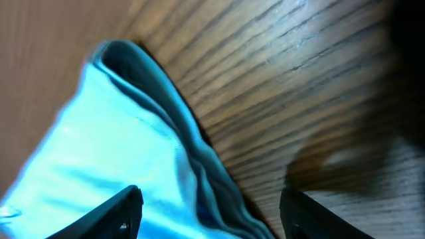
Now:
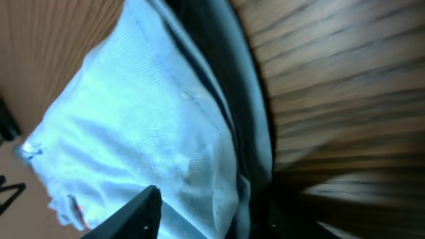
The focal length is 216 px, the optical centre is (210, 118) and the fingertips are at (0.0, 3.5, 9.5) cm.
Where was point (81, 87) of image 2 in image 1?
[55, 136]
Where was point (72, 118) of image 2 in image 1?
[50, 168]
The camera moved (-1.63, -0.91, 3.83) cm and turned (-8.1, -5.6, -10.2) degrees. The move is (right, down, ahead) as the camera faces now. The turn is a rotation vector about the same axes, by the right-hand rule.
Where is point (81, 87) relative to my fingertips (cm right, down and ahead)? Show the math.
Match in image 1: (55, 136)
Lens distortion: small
Without the rotation = (55, 136) rotated by (8.1, 5.6, 10.2) degrees = (86, 81)
Parallax in y = 81 - 87 = -6 px, too small to triangulate
Depth ~ 15.4 cm
Right of the camera = (x - centre x) * depth / focal length = (81 - 210) * 15.4 / 216 = -9.2 cm
Down from the camera = (y - centre y) * depth / focal length = (87 - 118) * 15.4 / 216 = -2.2 cm
Offset = (right, down, depth) - fingertips = (-9.2, -2.2, 15.4) - (0.0, 3.5, 9.5) = (-9.2, -5.7, 5.9) cm
Would closing now pinch that exact spot? no
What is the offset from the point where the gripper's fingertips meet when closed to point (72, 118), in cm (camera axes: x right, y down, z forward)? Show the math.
Match in image 1: (50, 168)
Lens distortion: small
Without the rotation = (50, 168) rotated by (8.1, 5.6, 10.2) degrees = (79, 110)
Parallax in y = 110 - 118 = -8 px, too small to triangulate
Depth ~ 18.8 cm
Right of the camera = (x - centre x) * depth / focal length = (72 - 210) * 18.8 / 216 = -12.0 cm
Down from the camera = (y - centre y) * depth / focal length = (118 - 118) * 18.8 / 216 = 0.0 cm
Offset = (right, down, depth) - fingertips = (-12.0, 0.0, 18.8) - (0.0, 3.5, 9.5) = (-12.0, -3.5, 9.3) cm
Would closing now pinch that exact spot? no
